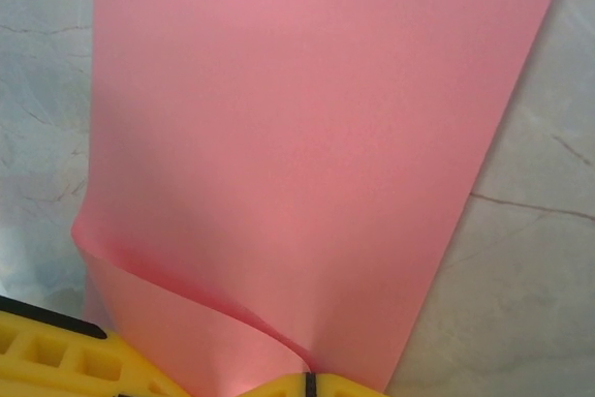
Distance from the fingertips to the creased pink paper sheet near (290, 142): 57 mm.
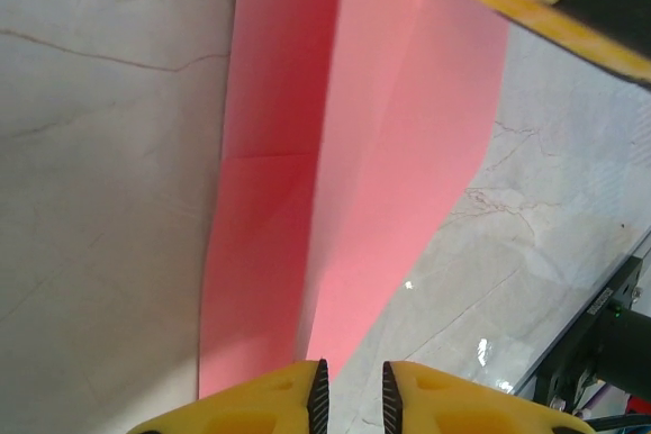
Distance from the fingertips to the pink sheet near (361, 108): 66 mm.
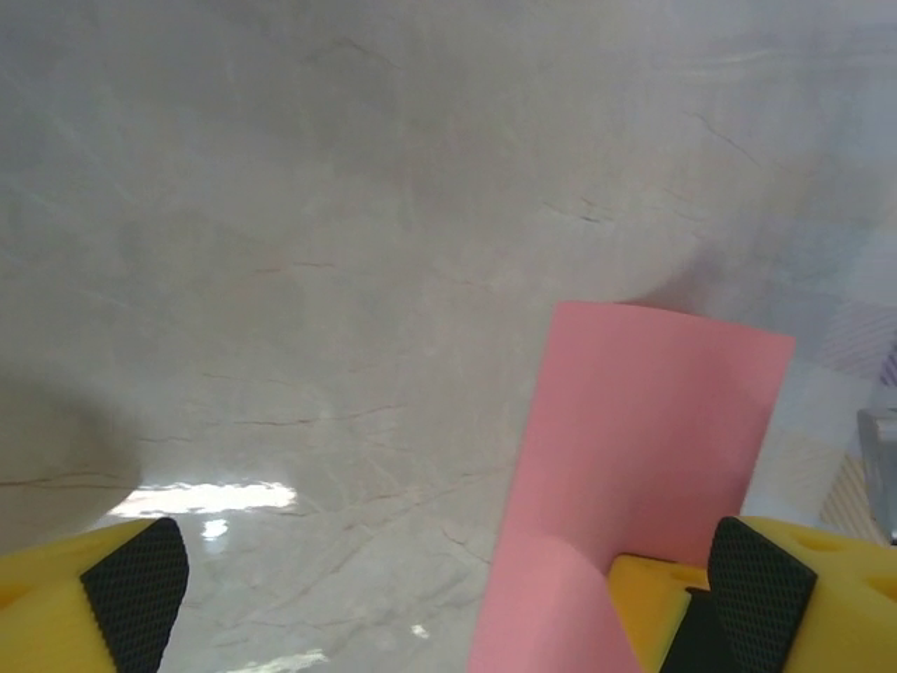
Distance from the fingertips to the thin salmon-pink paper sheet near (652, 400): 134 mm.
